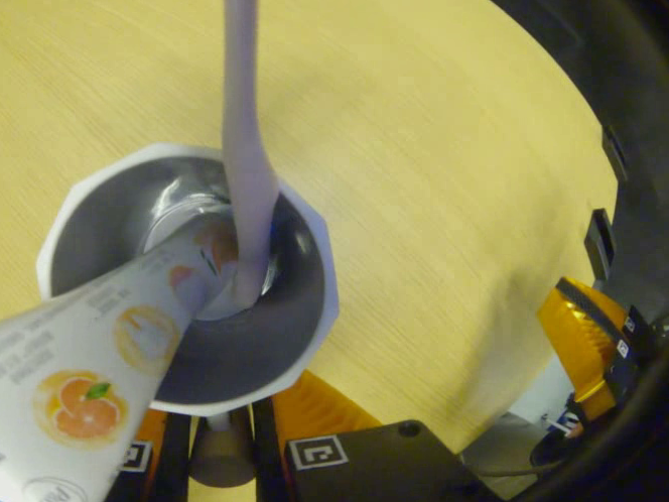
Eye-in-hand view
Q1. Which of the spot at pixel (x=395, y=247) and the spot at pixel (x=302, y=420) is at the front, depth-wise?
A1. Of the spot at pixel (x=395, y=247) and the spot at pixel (x=302, y=420), the camera is closer to the spot at pixel (x=302, y=420).

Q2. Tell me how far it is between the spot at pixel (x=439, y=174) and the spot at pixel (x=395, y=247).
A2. In the real scene, the spot at pixel (x=439, y=174) and the spot at pixel (x=395, y=247) are separated by 7.0 cm, point to point.

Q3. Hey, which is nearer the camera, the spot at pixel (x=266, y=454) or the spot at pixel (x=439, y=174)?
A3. For the spot at pixel (x=266, y=454) versus the spot at pixel (x=439, y=174), closer to the camera is the spot at pixel (x=266, y=454).

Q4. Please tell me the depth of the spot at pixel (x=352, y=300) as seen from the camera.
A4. The spot at pixel (x=352, y=300) lies at roughly 20.6 cm from the camera.

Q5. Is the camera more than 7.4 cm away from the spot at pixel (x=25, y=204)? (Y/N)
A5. Y

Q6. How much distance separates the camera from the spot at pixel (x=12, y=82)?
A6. The estimated depth of the spot at pixel (x=12, y=82) from the camera is 12.5 cm.

